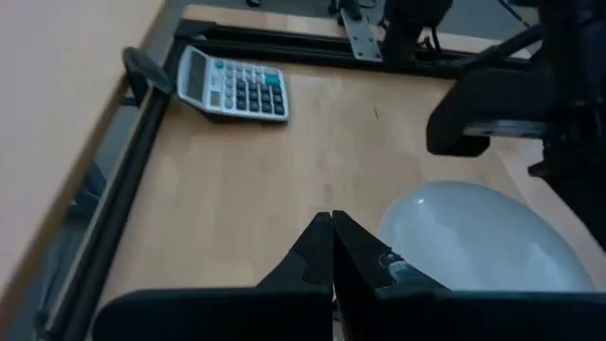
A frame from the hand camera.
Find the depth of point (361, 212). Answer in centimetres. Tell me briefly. Estimated at 34cm.
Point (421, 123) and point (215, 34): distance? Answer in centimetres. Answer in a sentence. I get 36cm.
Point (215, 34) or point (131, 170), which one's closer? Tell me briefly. Point (131, 170), by the look of it.
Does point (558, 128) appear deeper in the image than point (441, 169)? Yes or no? no
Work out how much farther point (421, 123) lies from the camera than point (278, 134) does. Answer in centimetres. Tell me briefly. 6cm farther.
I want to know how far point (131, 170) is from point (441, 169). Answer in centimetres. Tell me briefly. Looks like 37cm.
